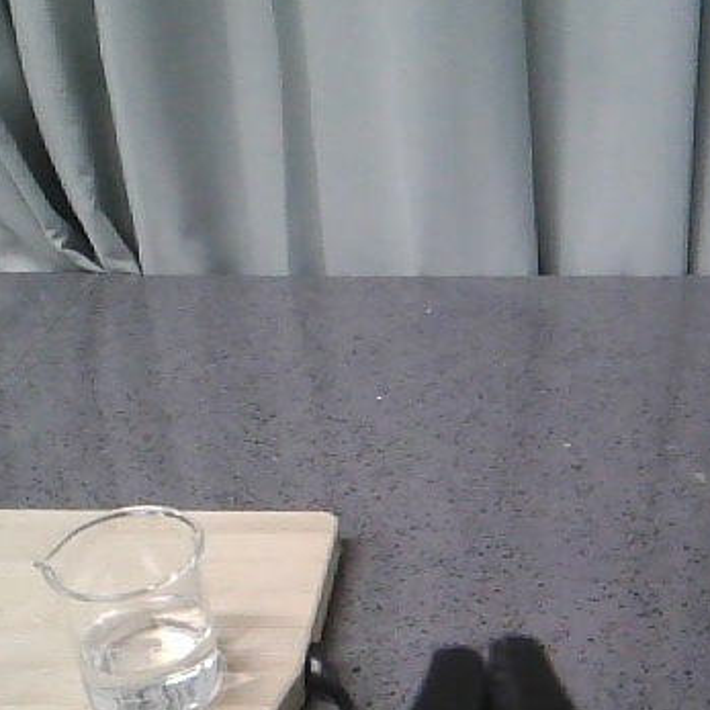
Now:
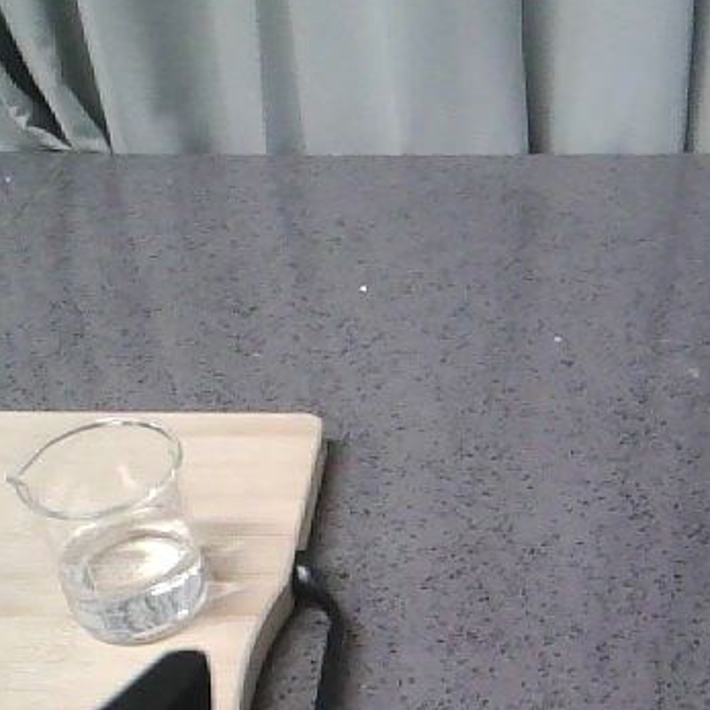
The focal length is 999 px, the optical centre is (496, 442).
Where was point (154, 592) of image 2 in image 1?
[170, 681]
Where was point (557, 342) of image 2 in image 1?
[566, 448]
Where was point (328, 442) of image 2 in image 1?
[342, 541]
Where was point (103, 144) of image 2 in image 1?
[134, 265]
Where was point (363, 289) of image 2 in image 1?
[378, 398]
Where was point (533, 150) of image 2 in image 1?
[541, 271]
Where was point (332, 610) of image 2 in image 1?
[344, 703]
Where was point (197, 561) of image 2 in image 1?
[213, 652]
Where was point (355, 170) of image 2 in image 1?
[372, 290]
